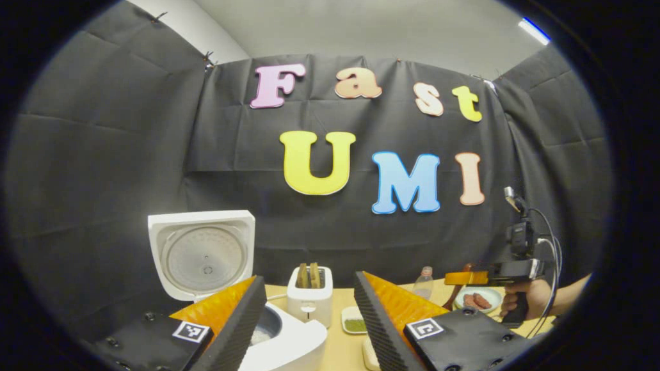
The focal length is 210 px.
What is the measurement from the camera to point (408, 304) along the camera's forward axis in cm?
9.2

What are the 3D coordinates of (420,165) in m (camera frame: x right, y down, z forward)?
(0.455, -0.114, 0.943)

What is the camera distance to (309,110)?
0.968 meters

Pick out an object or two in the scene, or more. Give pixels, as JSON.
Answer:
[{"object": "rice cooker", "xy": [280, 346]}]

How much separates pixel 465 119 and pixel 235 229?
1296mm

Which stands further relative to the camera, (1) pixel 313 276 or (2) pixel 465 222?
(2) pixel 465 222

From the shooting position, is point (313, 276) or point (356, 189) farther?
point (356, 189)

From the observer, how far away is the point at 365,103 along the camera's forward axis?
97.6cm

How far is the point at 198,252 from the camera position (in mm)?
367

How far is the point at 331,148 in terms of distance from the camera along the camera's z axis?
959 mm

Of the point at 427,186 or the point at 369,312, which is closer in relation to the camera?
the point at 369,312

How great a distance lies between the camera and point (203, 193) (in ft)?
2.890

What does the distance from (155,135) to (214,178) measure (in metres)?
0.399

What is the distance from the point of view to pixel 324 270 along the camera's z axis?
2.229 ft

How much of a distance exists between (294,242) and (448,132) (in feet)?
3.418

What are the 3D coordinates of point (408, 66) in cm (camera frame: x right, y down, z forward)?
(50.5, -81.8, 98.4)

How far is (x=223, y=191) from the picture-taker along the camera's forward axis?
89.5cm

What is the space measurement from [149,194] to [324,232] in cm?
85.0
